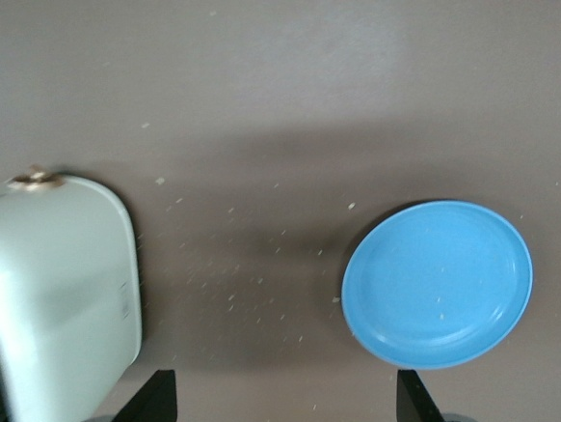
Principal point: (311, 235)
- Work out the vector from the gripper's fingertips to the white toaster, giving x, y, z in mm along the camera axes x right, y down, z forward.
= (-180, -27, 128)
